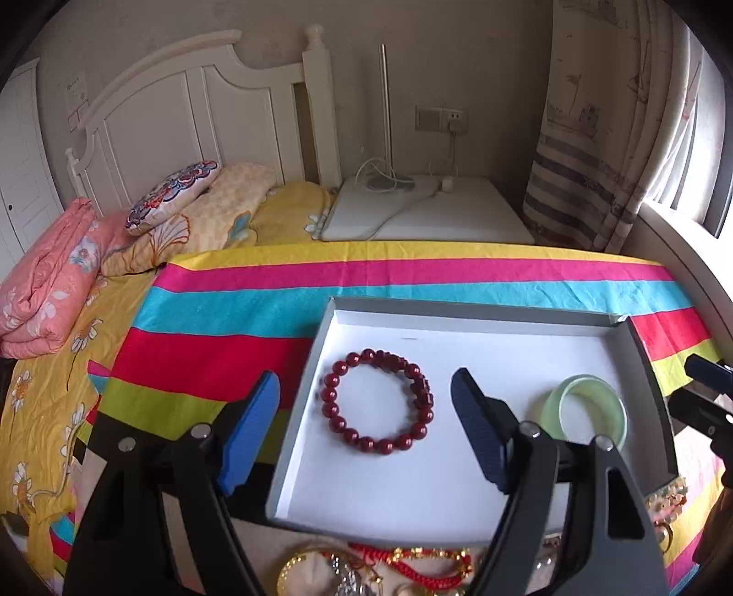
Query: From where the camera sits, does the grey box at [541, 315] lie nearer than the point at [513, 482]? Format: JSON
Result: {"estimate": false}
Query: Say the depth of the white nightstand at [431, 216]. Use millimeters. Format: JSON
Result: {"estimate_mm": 669}
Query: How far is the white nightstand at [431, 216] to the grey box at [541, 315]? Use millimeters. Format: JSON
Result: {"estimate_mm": 515}
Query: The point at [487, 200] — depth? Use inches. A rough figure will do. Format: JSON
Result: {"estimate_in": 29}
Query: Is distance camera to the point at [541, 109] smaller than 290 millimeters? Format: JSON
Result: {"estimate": false}
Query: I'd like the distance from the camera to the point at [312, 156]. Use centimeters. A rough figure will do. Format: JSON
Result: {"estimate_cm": 85}
